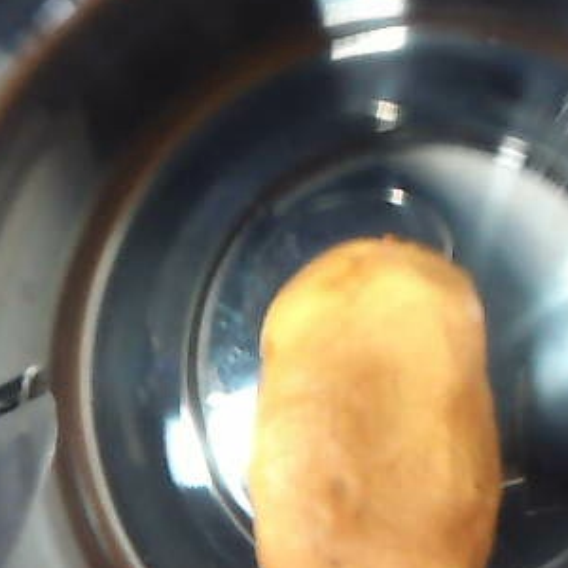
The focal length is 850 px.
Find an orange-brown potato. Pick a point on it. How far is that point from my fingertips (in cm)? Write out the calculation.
Where the fingertips would meet: pixel (355, 392), depth ~ 13.4 cm
Orange-brown potato: pixel (375, 457), depth ~ 15.0 cm
Forward = object depth - fingertip depth = 15.0 - 13.4 = 1.6 cm
Right of the fingertips ~ 0.4 cm
Down from the fingertips ~ 1.5 cm
Distance = sqrt(forward**2 + right**2 + down**2) = sqrt(1.6**2 + 0.4**2 + 1.5**2) = 2.2 cm
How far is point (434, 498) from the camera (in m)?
0.147
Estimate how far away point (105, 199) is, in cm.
23.1
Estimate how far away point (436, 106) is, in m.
0.239
